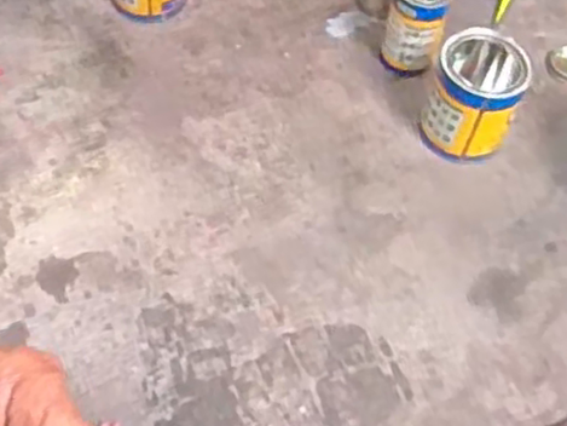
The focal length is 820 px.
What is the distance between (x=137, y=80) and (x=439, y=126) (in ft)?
1.262

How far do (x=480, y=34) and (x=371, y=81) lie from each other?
0.538ft

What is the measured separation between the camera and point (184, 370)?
0.848 m

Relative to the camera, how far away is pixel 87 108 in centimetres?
101.2

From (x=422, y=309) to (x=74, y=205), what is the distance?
406 mm

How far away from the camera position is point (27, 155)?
0.960 meters

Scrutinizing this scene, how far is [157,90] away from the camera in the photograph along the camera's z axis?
1.037 meters

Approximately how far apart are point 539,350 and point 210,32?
0.567 m

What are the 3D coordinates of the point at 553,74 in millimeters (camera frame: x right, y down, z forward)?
(362, -188, 1111)

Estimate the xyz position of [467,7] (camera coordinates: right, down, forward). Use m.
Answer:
(0.274, -0.306, 1.214)

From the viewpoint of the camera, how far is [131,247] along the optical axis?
91.8 centimetres

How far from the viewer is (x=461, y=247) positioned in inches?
37.94

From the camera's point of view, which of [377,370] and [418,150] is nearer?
[377,370]

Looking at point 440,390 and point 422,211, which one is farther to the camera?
point 422,211

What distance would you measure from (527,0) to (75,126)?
706 mm

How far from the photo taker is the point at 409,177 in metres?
1.003

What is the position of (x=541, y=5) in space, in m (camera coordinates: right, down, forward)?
(0.389, -0.315, 1.236)

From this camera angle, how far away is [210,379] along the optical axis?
84.7 cm

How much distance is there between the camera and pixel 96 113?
100.9 cm

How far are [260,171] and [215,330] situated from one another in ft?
0.688
